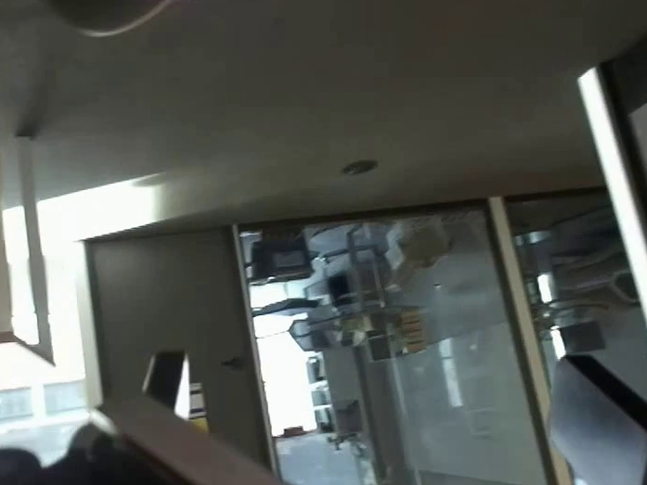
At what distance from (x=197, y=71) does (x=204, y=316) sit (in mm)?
2636

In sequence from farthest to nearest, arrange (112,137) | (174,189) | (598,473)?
1. (174,189)
2. (112,137)
3. (598,473)

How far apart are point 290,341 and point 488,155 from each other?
2063 millimetres

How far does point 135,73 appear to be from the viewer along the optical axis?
8.590ft

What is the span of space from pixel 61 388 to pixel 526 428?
3.608 meters

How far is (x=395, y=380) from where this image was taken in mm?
5507

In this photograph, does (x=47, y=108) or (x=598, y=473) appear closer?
(x=598, y=473)

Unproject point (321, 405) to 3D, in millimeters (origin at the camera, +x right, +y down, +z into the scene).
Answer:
(-20, 1290, 5333)

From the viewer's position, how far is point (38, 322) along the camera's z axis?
284.9cm

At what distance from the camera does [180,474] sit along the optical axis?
96mm

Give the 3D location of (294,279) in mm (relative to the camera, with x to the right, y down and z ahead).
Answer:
(-237, 299, 5438)

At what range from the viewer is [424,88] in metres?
3.267

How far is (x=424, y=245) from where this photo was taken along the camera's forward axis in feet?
18.685

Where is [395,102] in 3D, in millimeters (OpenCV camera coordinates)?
(335, -665, 3356)

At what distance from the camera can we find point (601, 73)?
11.198ft

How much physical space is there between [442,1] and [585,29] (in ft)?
2.505

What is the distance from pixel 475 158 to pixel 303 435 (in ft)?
7.991

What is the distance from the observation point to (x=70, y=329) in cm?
483.7

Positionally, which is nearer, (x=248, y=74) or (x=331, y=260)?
(x=248, y=74)

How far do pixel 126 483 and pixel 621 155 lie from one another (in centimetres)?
352.5

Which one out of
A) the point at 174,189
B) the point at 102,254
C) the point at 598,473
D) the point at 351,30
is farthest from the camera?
the point at 102,254

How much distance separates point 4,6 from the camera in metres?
2.056

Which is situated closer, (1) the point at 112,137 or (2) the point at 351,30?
(2) the point at 351,30
